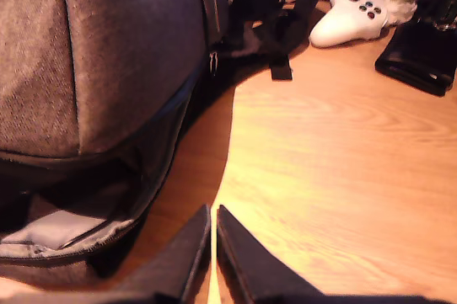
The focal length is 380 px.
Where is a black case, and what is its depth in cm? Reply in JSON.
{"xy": [425, 59], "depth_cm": 47.9}
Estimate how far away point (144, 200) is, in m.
0.277
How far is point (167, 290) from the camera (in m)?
0.078
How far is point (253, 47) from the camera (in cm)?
49.8
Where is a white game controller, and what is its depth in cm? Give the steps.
Position in the image: (353, 13)
Opposite edges: (329, 10), (383, 26)
Apparent size = sqrt((383 - 329)^2 + (26 - 10)^2) = 56 px
Real size: about 7.7 cm
Depth = focal length * real size / apparent size = 380 * 7.7 / 56 = 52.2 cm
